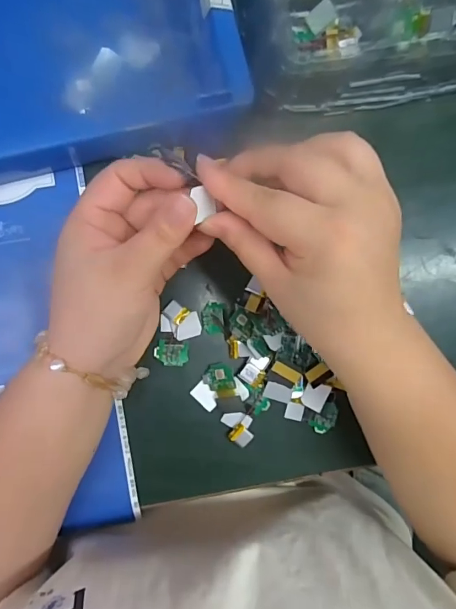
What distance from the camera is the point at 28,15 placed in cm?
30.6

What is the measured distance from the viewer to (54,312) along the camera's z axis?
0.785 feet

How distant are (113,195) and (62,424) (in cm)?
13.3

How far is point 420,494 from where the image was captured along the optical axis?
0.291 m

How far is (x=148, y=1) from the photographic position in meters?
0.321

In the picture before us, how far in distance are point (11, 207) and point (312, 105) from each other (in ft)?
0.749

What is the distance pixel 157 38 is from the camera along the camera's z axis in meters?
0.318

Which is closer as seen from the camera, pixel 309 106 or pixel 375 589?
pixel 375 589

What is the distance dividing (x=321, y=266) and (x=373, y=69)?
18.0 cm

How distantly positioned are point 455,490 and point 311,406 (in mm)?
102

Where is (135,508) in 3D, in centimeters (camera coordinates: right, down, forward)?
(-7.2, 15.7, 32.2)

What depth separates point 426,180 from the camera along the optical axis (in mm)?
367

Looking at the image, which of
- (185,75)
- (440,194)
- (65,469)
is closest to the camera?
(65,469)

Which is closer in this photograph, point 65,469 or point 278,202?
point 278,202

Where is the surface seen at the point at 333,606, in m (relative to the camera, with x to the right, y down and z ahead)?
(0.051, 0.148, 0.214)

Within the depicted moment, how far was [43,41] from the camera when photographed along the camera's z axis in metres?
0.305

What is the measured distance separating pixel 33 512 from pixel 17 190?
0.221 m

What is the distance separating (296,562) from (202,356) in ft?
0.484

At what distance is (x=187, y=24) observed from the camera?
32.2cm

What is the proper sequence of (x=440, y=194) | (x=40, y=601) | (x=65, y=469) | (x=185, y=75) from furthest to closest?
(x=440, y=194) → (x=185, y=75) → (x=65, y=469) → (x=40, y=601)

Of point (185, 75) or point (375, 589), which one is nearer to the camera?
point (375, 589)

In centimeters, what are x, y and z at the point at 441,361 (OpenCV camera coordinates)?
(12.5, 3.5, 27.4)

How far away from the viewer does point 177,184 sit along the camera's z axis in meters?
0.234
